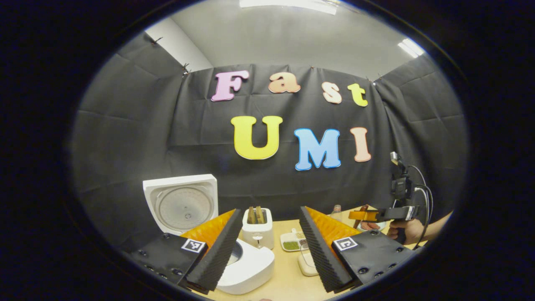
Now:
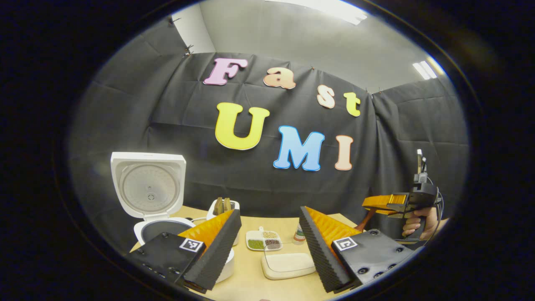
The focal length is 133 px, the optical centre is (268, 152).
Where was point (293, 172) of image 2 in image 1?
[315, 172]
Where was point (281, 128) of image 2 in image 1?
[296, 132]
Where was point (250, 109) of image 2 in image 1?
[264, 119]
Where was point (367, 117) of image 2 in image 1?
[375, 105]
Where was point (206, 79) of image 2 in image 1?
[213, 96]
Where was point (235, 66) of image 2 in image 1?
[237, 78]
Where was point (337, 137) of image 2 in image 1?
[351, 130]
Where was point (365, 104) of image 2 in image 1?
[370, 92]
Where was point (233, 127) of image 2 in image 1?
[251, 139]
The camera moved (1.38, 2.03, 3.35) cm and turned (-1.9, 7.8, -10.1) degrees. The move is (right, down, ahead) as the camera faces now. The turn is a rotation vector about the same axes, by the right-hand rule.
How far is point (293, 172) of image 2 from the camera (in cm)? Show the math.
Same point in image 1: (315, 172)
Lens distortion: small
Without the rotation = (315, 172) rotated by (1.9, -7.8, 10.1) degrees = (292, 173)
Disparity in x = 292 - 293 = -1 px, too small to triangulate
Estimated depth ~ 91.0 cm
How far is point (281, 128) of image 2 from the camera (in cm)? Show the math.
Same point in image 1: (296, 132)
Lens distortion: small
Without the rotation = (296, 132) rotated by (1.9, -7.8, 10.1) degrees = (281, 132)
Disparity in y = 132 - 128 = 4 px, too small to triangulate
Estimated depth ~ 88.7 cm
